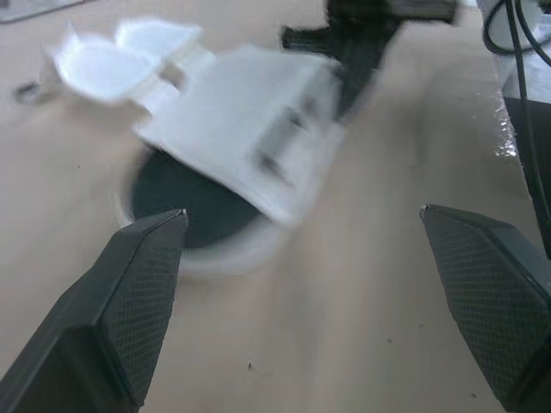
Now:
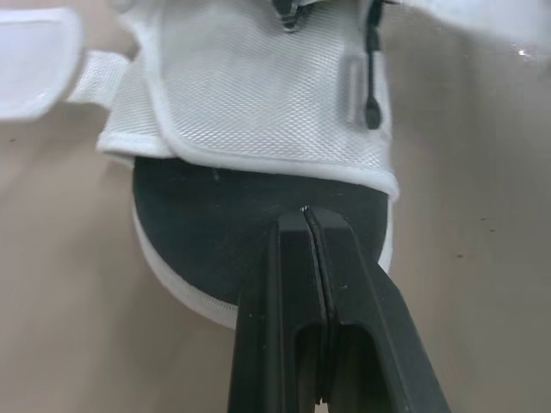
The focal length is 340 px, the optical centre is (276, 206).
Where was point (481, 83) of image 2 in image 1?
[397, 186]
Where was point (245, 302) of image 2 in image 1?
on the gripper
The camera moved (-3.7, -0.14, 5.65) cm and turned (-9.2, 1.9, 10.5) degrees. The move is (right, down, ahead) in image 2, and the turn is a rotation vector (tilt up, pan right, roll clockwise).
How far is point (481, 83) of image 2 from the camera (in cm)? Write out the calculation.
In image 1: (397, 186)
Lens distortion: small
Without the rotation = (397, 186) rotated by (9.2, -1.9, -10.5) degrees = (377, 110)
Disparity in x = 377 - 481 = -104 px
Pixels from centre = 377 - 276 = 101 px
Depth = (focal length * move right - pixels from centre * move ahead) / disparity = (340 * (-3.7) - 101 * 5.65) / (-104) = (-1258 - 570.65) / (-104) = -1828.65 / (-104) = 17.6 cm
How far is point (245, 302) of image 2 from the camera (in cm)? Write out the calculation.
In image 1: it moves with the camera, so can't triangulate
Depth ~ 6.3 cm
